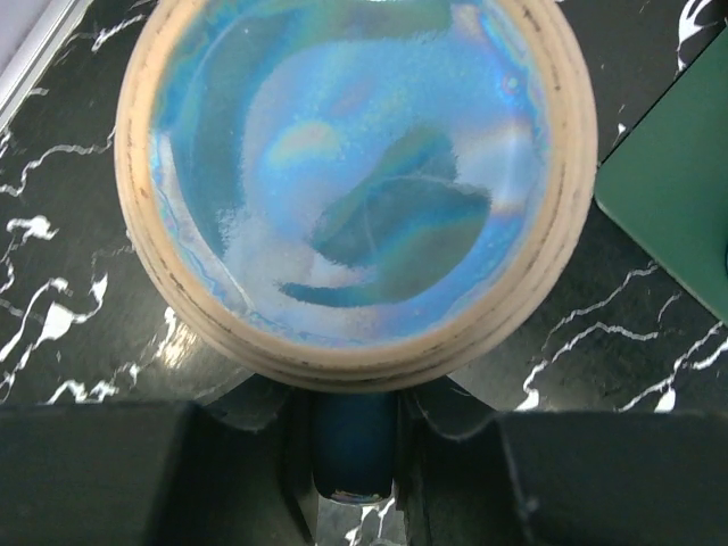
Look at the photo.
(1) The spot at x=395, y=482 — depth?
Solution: 10.8cm.
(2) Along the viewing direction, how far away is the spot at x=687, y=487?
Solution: 3.1cm.
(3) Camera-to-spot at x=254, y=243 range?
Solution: 7.0cm.
